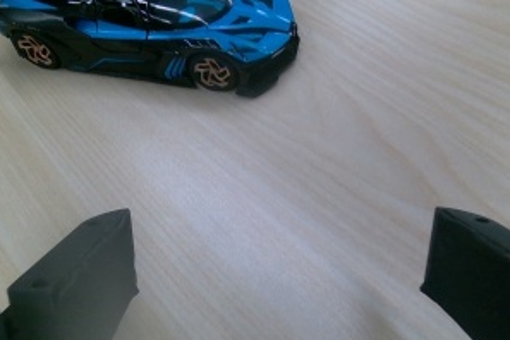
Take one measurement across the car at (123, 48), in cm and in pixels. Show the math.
Physical size ≈ 13.5 cm
Opposite edges: (16, 48), (297, 48)
Size in the image = 297 - 16 = 281 px
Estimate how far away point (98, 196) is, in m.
0.151
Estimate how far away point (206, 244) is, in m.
0.140
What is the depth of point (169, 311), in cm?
12.8
